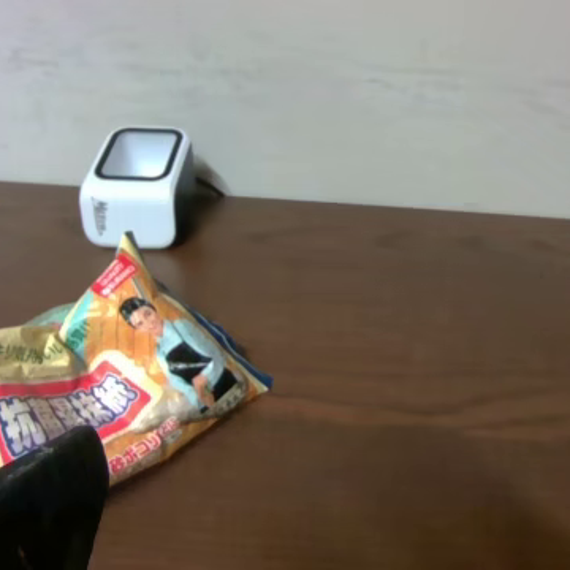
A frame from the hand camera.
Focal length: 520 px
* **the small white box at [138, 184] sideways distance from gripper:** 20 cm left
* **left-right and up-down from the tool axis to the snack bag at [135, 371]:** 12 cm left and 9 cm down
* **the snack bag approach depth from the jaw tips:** 16 cm
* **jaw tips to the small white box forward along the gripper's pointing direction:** 39 cm
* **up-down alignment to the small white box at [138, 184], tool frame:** 4 cm down
